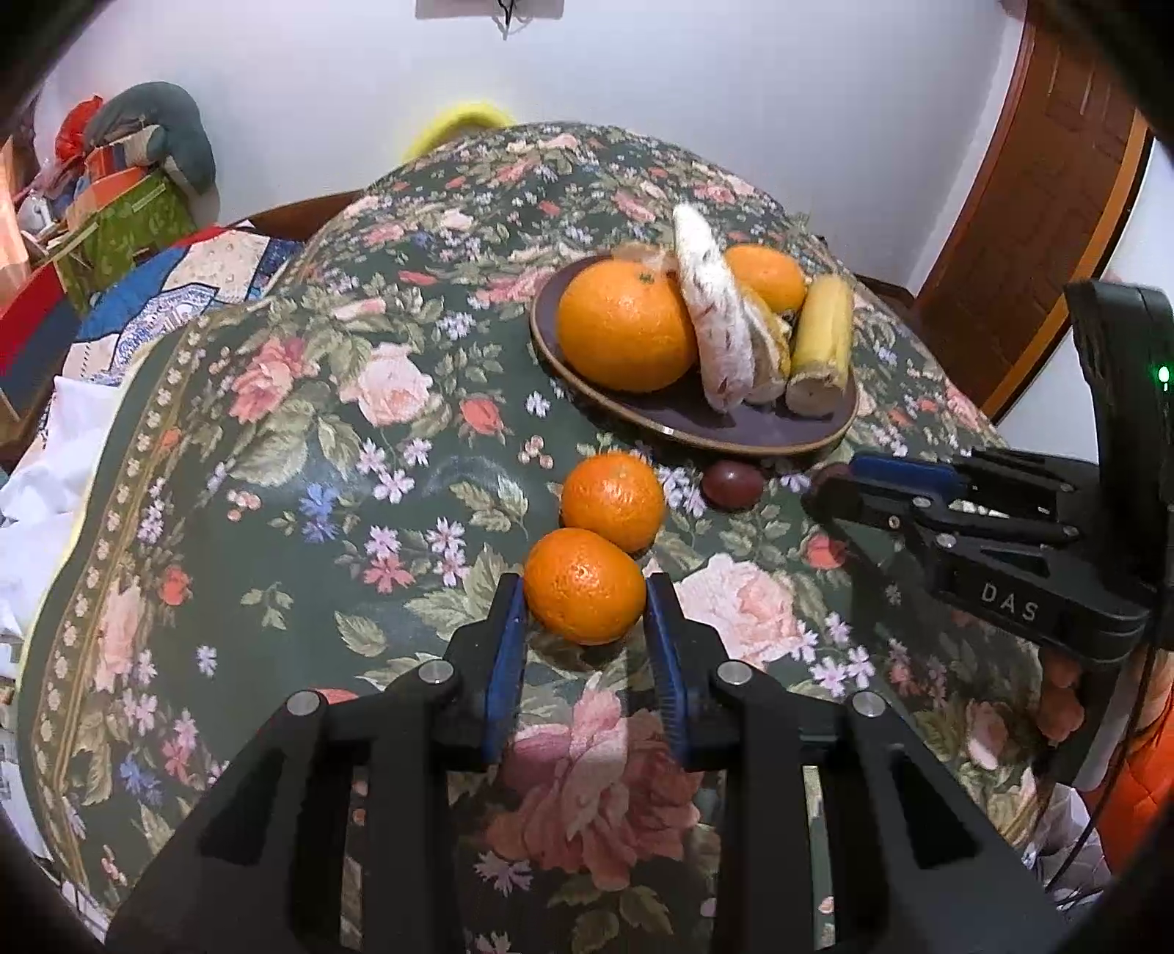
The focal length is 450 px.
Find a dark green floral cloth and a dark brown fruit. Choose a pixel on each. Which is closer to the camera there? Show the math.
Dark green floral cloth: at (328, 465), depth ≈ 15.5 cm
Dark brown fruit: at (731, 485), depth ≈ 17.7 cm
Compare the depths: 15.5 < 17.7
Closer: dark green floral cloth
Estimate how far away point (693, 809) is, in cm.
10.1
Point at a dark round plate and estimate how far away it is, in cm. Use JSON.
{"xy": [679, 412], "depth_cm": 21.0}
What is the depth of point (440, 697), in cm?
7.0
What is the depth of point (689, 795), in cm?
10.4
